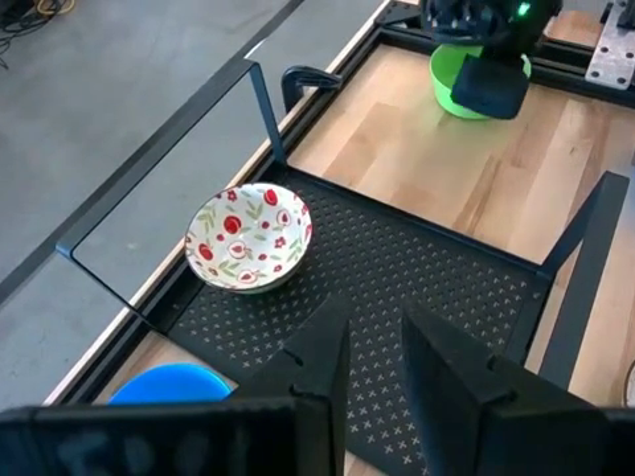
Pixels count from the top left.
How far would I have to move to get from the spot at [345, 61] to the spot at [17, 44] in a straight line (inches)? Return JSON.
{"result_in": 104.2}
Is the spot at [184, 381] in excess of 7 inches from the lens? Return JSON.
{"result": true}
What's the z-distance of the spot at [17, 44] from the camera (inches)? Return JSON.
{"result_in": 96.5}
Taking 39 inches as the threshold, is the spot at [385, 320] beyond it from the camera? Return JSON.
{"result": false}
does the spot at [230, 355] exceed 8 inches in distance from the camera
Return JSON.
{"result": true}
Determine whether the spot at [572, 33] or the spot at [140, 204] is closer to the camera. Return JSON.
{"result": "spot at [572, 33]"}
The spot at [345, 61] — depth (inches)? Return JSON.
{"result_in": 23.5}
